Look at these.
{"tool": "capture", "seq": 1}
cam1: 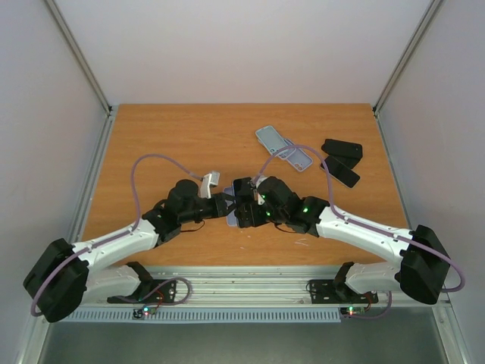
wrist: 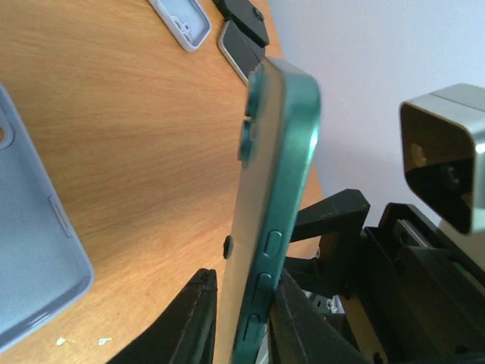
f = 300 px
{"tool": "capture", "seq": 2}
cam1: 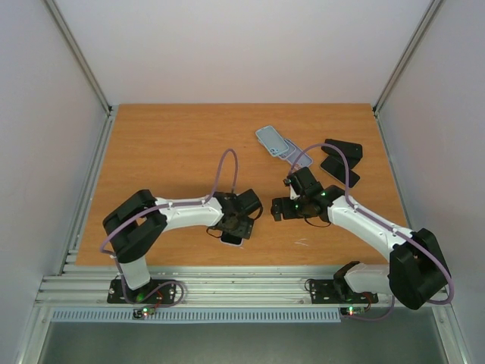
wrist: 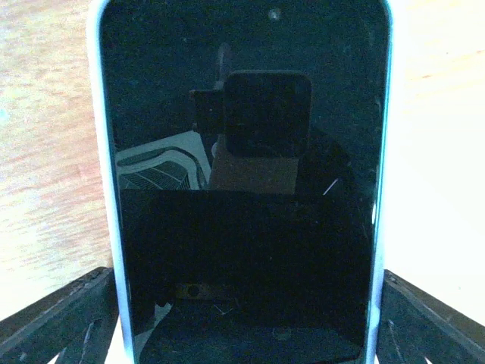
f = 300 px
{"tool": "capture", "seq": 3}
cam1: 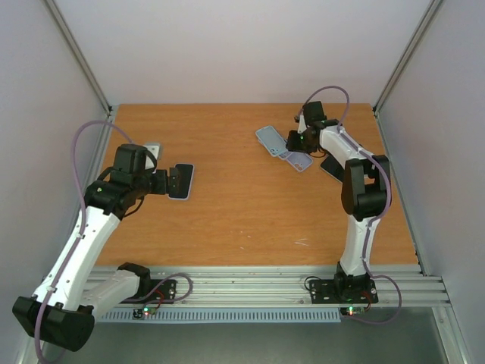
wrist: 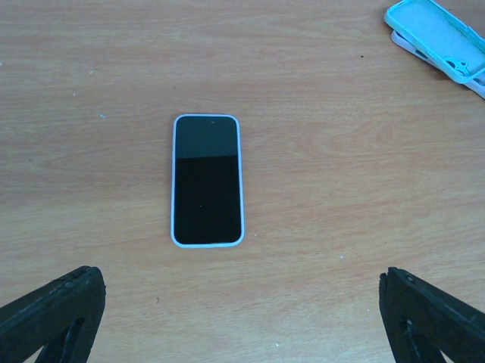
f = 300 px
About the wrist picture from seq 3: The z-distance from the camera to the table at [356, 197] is 351 mm.
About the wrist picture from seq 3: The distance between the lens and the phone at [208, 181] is 323 mm.
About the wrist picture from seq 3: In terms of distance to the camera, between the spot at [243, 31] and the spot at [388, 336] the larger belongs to the spot at [243, 31].
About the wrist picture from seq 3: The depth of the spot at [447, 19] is 428 mm.
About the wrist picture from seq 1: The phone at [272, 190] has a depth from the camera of 68 mm.
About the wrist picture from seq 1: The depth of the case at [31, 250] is 182 mm.
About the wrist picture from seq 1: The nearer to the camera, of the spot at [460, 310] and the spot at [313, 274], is the spot at [460, 310].
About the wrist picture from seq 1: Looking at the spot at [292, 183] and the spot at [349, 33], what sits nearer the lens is the spot at [292, 183].
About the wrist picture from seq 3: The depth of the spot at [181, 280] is 301 mm.
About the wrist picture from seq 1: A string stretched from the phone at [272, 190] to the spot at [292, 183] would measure 5 mm.
